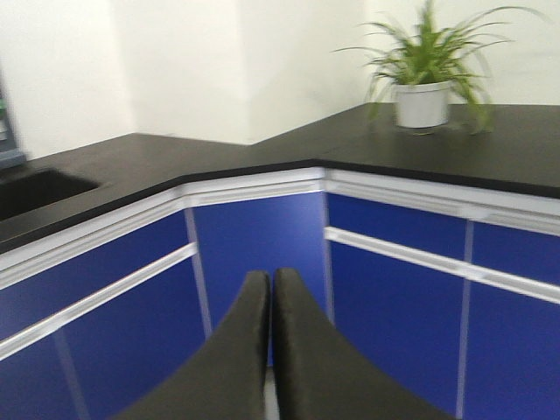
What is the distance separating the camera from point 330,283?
4.177 ft

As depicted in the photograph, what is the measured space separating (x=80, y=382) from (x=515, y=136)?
123.3 centimetres

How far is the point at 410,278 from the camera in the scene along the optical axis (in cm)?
107.8

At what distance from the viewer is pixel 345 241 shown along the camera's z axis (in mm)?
1173

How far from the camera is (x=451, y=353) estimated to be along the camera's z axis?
1089 mm

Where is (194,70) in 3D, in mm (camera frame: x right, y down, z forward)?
(-245, -389, 1402)

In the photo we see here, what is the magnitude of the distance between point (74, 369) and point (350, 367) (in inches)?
45.07

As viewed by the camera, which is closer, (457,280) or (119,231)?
(457,280)

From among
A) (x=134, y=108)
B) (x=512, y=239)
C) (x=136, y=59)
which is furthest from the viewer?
(x=134, y=108)

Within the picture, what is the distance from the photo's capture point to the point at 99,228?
1027 mm

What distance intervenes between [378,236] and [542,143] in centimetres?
43.5

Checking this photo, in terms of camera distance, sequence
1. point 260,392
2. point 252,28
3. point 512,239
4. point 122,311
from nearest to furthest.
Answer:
1. point 260,392
2. point 512,239
3. point 122,311
4. point 252,28

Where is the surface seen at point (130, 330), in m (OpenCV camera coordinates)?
(-0.363, 0.362, 1.131)

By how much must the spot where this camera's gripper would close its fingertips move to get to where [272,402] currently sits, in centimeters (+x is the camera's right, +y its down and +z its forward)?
(0.1, 16.0, 27.3)

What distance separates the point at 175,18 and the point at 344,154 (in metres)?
0.718

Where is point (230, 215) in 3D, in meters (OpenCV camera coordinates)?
(-0.111, 0.069, 1.197)

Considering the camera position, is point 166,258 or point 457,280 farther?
point 166,258

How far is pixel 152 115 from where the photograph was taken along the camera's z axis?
5.442ft

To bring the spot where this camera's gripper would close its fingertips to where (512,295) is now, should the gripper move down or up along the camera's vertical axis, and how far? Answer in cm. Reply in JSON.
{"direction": "down", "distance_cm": 19.1}

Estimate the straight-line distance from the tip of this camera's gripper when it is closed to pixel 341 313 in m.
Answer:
1.234

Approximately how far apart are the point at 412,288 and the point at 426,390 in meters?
0.322

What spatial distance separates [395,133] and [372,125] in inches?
5.52

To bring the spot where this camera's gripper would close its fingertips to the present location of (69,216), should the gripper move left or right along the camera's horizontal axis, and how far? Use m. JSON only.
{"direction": "left", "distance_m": 0.453}

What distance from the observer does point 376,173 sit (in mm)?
1013

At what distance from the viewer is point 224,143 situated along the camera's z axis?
1.405 m

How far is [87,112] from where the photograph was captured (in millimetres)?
1691

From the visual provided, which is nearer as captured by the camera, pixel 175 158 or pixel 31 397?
pixel 31 397
